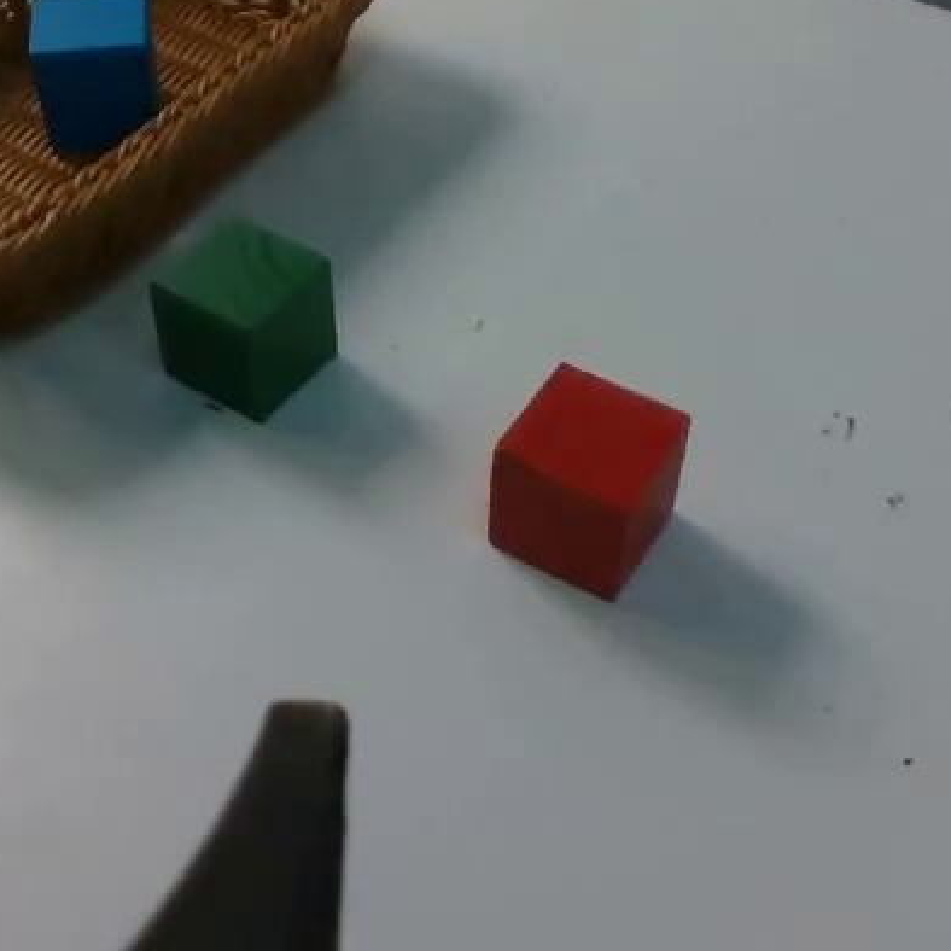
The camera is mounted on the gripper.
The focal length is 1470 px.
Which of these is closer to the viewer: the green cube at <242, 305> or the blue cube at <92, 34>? The green cube
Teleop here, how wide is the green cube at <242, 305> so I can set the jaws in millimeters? 74 millimetres
